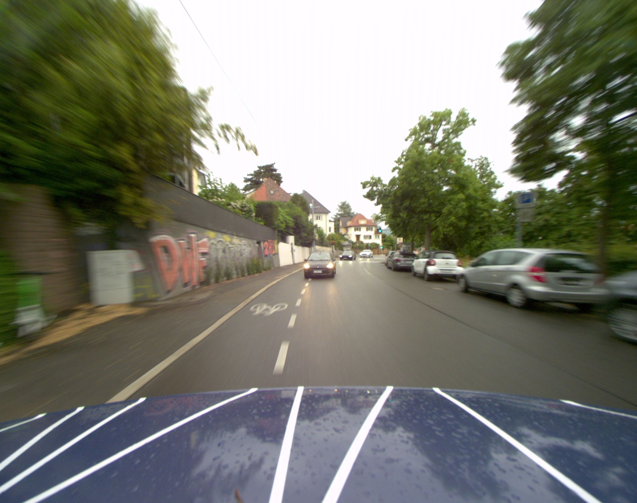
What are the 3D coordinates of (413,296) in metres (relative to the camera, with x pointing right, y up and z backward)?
(3.15, -1.52, -9.13)

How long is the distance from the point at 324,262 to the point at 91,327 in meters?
11.4

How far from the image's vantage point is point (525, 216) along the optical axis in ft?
33.8

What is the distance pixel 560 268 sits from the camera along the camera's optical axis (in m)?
7.26

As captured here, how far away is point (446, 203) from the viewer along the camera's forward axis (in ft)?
72.8

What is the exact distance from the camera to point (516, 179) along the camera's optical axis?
794 centimetres

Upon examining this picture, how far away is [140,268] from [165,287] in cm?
91

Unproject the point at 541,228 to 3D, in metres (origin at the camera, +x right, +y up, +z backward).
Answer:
(13.54, 1.41, -17.19)

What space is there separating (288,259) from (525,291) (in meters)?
21.2

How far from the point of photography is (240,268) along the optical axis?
14.1 metres

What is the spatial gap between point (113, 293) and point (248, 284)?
227 inches

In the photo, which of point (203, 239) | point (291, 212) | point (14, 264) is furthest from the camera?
point (291, 212)

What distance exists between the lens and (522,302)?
7.06 meters

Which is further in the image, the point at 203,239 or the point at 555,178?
the point at 203,239

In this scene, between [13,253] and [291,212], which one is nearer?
[13,253]

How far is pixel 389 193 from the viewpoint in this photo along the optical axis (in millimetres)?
23937

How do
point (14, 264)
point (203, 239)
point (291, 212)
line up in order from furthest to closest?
point (291, 212) → point (203, 239) → point (14, 264)

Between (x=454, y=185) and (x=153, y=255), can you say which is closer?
(x=153, y=255)

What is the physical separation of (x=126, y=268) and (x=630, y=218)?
45.2 feet

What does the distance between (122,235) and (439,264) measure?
12588mm

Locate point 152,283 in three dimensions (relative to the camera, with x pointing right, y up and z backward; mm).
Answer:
(-4711, -904, -7095)

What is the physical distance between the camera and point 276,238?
22596mm

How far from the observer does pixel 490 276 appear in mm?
8213
